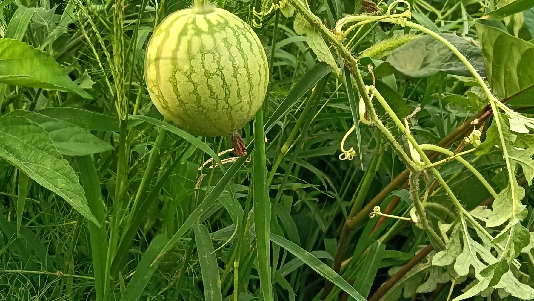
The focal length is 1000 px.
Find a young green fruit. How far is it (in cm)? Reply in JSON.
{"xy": [206, 71], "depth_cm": 51.9}
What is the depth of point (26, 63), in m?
0.63
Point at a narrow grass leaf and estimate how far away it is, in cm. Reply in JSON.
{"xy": [266, 235], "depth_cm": 63.0}
